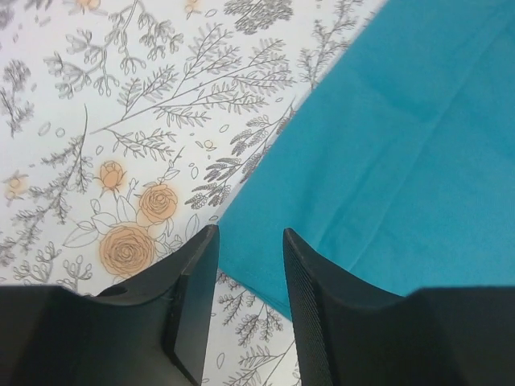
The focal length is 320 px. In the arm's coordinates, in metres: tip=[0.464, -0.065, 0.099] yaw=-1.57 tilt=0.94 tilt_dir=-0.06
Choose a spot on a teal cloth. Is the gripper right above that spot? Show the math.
Teal cloth: at (390, 169)
Where the gripper would land: (240, 227)
Error right in the image ≈ 0.114 m
Error up in the image ≈ 0.044 m
Image right, in the arm's axes = (cos(yaw), sin(yaw)) = (cos(-1.57), sin(-1.57)) = (0.001, -1.000)
Image up, in the arm's axes = (-sin(yaw), cos(yaw)) = (1.000, 0.001)
Move = error right * image right + error up * image up = 0.114 * (0.001, -1.000) + 0.044 * (1.000, 0.001) = (0.044, -0.114) m
New position = tip + move = (0.464, -0.065) + (0.044, -0.114) = (0.508, -0.179) m
Distance to move = sqrt(0.044^2 + (-0.114)^2) = 0.122 m
Lined up (within 0.02 m)? 0.122 >= 0.02, so no
